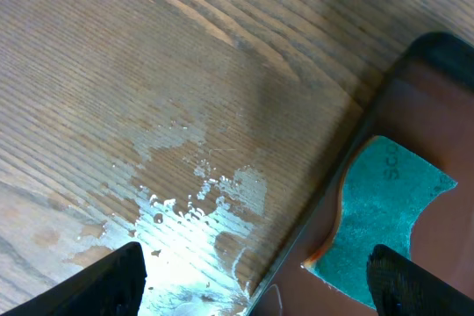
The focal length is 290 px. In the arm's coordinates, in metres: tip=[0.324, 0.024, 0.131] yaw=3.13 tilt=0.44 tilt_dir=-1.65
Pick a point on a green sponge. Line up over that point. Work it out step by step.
Green sponge: at (379, 206)
Going straight down, the gripper lands at: (249, 196)
Error right in the image ≈ 0.095 m
Error up in the image ≈ -0.002 m
Image right, in the arm's axes = (cos(yaw), sin(yaw)) = (cos(3.13), sin(3.13)) = (-1.000, 0.012)
Image up, in the arm's axes = (-sin(yaw), cos(yaw)) = (-0.012, -1.000)
Move = error right * image right + error up * image up = 0.095 * (-1.000, 0.012) + (-0.002) * (-0.012, -1.000) = (-0.095, 0.003) m
New position = tip + move = (0.324, 0.024) + (-0.095, 0.003) = (0.229, 0.027) m
Length of the move = sqrt((-0.095)^2 + 0.003^2) = 0.095 m
Already lined up (within 0.02 m)? 0.095 >= 0.02, so no
